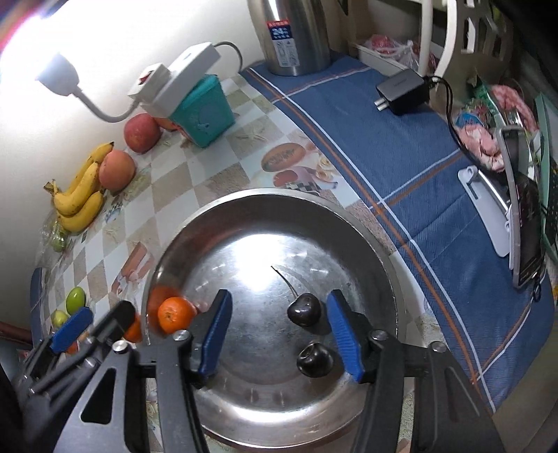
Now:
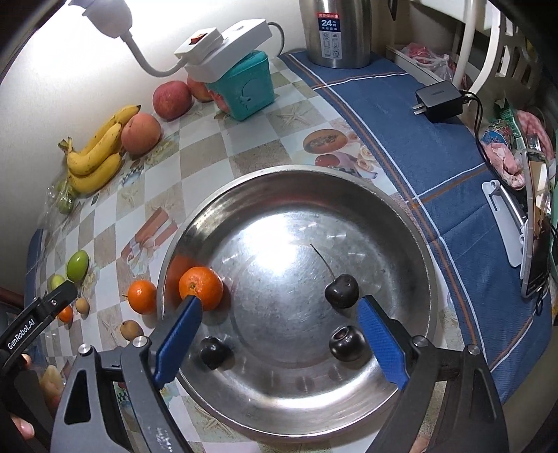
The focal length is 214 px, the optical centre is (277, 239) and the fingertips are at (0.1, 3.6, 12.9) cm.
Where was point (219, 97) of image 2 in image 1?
[179, 127]
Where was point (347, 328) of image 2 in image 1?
[313, 346]
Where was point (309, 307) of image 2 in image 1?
[277, 326]
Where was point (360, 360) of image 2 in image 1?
[331, 375]
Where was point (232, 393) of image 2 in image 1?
[217, 410]
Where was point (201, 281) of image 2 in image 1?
[175, 311]
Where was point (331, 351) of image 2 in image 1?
[299, 369]
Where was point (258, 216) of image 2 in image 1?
[222, 244]
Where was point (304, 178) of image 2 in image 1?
[258, 202]
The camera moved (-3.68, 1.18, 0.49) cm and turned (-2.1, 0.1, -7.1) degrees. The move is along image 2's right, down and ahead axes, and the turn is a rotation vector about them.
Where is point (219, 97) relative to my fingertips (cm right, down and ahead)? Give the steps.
Same point in image 1: (179, 127)
Lens distortion: too large to triangulate
Depth ≈ 22.7 cm
Right of the camera ≈ -7.6 cm
Down from the camera ≈ -18.6 cm
From the fingertips = (right, down, depth) - fingertips = (-7.6, -18.6, 22.7) - (0.1, 3.6, 12.9) = (-7.7, -22.2, 9.8) cm
Between the fingers? no
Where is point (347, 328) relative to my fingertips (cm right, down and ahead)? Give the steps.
Same point in image 1: (313, 346)
Lens distortion: too large to triangulate
Depth ≈ 14.6 cm
Right of the camera ≈ 5.3 cm
Down from the camera ≈ 6.8 cm
From the fingertips = (right, down, depth) - fingertips = (5.3, 6.8, 14.6) - (0.1, 3.6, 12.9) = (5.2, 3.2, 1.7) cm
Between the fingers? no
